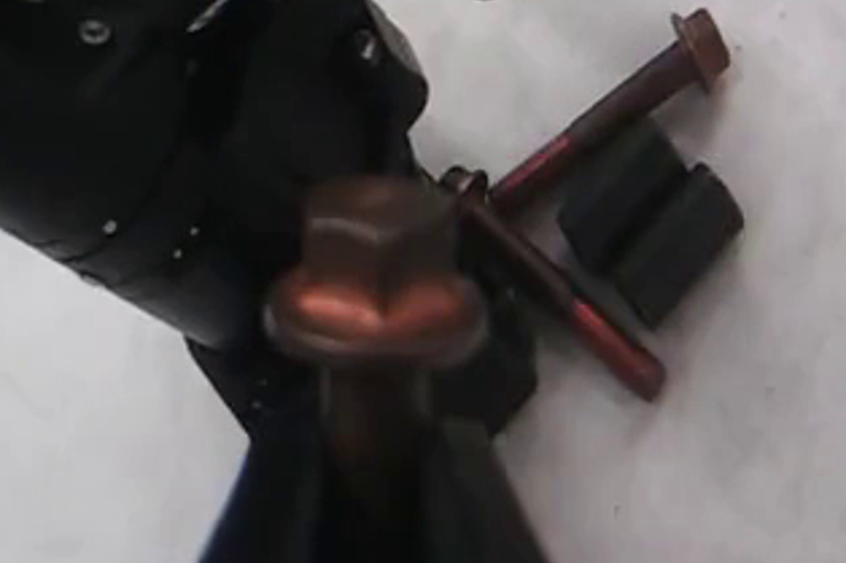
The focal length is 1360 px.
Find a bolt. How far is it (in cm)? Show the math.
Position in the image: (696, 60)
Edge pixels: (521, 213), (718, 29)
Apparent size = √((718 - 521)² + (213 - 29)²) = 270 px
True size ≈ 6.7 cm
Depth = focal length × true size / apparent size = 1360 × 6.7 / 270 = 33.7 cm
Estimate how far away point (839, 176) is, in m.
0.329
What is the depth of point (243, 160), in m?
0.238
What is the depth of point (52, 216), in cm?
22.1
